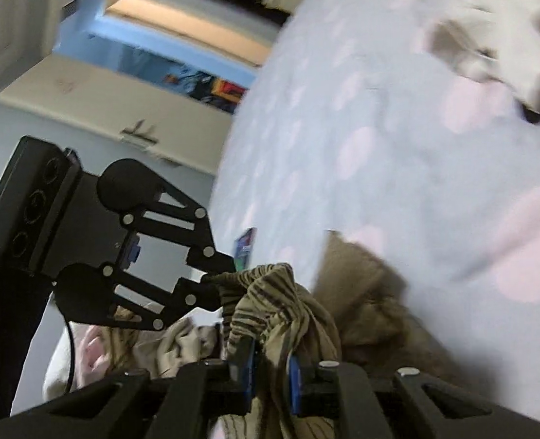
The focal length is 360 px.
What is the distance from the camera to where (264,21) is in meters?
2.410

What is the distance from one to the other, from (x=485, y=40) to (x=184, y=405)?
30.8cm

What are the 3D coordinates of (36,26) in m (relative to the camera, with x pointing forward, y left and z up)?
(2.367, 2.015, 1.760)

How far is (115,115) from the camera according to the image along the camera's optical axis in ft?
7.925

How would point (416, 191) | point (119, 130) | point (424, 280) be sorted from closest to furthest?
point (424, 280) < point (416, 191) < point (119, 130)

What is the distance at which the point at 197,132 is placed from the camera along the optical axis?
268.7cm

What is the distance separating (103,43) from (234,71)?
166.2 cm

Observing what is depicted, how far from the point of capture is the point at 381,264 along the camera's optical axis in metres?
0.322

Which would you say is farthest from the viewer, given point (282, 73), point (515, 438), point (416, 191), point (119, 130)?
point (119, 130)

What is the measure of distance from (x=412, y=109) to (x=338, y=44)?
1.342 feet

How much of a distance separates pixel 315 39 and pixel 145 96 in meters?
2.185

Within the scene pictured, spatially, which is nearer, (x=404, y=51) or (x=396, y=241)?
(x=396, y=241)

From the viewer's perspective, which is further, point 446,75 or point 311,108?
point 311,108

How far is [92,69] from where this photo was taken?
104.28 inches

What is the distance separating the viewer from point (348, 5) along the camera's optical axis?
0.748 m

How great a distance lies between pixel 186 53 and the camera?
3720 millimetres

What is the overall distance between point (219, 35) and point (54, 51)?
179.5 cm

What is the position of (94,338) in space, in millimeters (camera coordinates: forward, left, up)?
(525, 291, -189)

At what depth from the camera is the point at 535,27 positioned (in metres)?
0.164

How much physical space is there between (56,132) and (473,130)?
2.595m

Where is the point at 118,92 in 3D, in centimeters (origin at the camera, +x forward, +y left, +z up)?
(259.4, 118.6, 102.9)

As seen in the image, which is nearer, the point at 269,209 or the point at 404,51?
the point at 404,51

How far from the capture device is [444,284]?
24.5 centimetres
